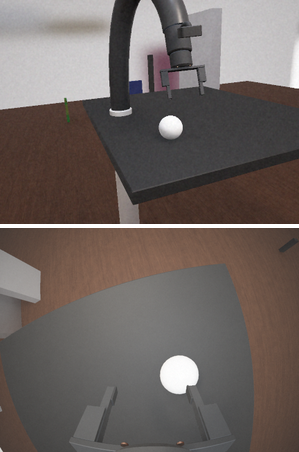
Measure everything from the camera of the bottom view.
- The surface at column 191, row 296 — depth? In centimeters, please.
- 26.3 centimeters
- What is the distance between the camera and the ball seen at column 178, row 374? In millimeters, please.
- 202 millimeters
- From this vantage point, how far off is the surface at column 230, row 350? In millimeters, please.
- 259 millimeters
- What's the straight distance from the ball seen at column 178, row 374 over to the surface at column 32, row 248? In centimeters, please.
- 220.3 centimeters
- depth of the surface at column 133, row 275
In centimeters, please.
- 102.8 centimeters
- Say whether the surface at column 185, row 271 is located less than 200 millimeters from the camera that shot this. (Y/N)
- N
